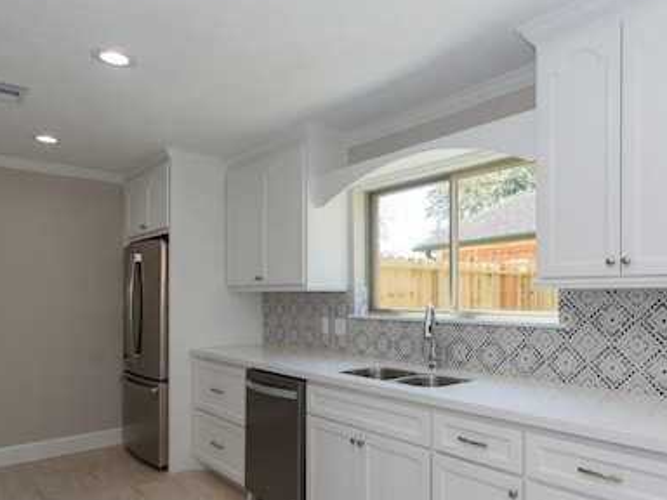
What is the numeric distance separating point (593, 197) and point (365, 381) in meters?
1.26

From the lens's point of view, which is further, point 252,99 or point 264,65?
point 252,99

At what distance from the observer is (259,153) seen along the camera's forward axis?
3.97 meters

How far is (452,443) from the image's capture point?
197cm

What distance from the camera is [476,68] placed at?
8.14 ft

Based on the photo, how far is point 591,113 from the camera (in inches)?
73.2

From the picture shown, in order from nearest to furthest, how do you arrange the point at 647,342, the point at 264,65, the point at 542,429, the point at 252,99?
the point at 542,429, the point at 647,342, the point at 264,65, the point at 252,99

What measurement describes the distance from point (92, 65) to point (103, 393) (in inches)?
119

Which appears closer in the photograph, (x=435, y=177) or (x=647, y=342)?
(x=647, y=342)

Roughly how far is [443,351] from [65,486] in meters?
2.74

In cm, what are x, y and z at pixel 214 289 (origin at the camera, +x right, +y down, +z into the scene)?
(-91, 31, 421)

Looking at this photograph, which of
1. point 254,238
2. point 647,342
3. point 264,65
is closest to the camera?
point 647,342

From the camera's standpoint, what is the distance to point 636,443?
1.41m

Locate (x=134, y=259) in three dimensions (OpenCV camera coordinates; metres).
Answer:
(-1.54, 0.09, 4.31)

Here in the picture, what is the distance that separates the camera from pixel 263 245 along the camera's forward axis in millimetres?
3810

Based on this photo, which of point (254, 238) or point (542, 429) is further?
point (254, 238)

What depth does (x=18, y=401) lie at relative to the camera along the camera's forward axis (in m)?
4.26

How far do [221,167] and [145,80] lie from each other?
1.55m

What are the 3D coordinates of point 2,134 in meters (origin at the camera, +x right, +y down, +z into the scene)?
(-2.15, -0.74, 3.75)

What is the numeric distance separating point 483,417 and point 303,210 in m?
1.92

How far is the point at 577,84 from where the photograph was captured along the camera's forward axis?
1.90 m

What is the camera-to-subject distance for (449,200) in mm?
3119

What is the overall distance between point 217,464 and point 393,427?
1.85 m
